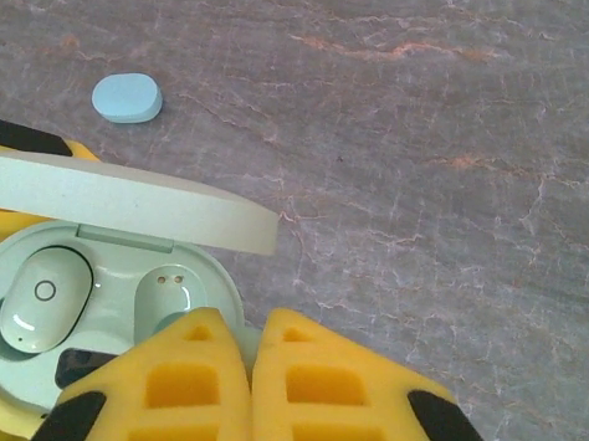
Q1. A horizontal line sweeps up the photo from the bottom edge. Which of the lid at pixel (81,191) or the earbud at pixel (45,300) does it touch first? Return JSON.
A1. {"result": "the earbud"}

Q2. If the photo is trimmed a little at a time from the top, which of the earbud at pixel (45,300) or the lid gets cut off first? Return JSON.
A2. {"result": "the lid"}

